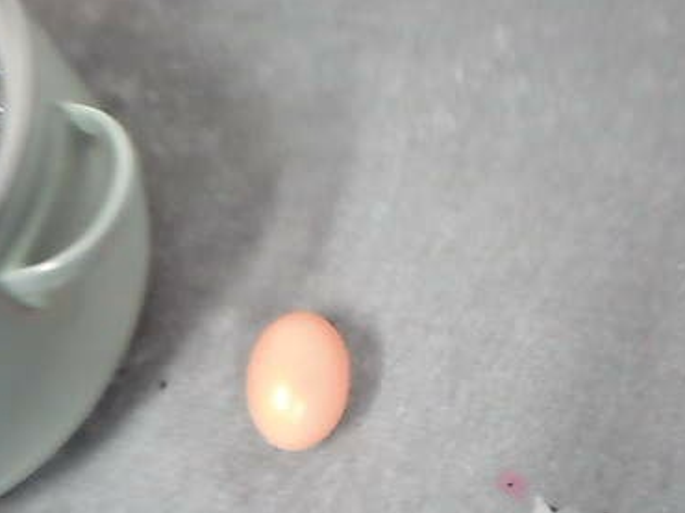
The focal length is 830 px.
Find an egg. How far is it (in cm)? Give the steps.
Pixel: (300, 382)
Endpoints: (298, 312), (298, 450)
Apparent size = 450 - 312 = 138 px
Real size ≈ 5.7 cm
Depth = focal length · real size / apparent size = 830 · 5.7 / 138 = 34.3 cm
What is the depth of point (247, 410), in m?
0.368
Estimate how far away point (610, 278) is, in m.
0.348
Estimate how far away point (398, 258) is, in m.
0.375
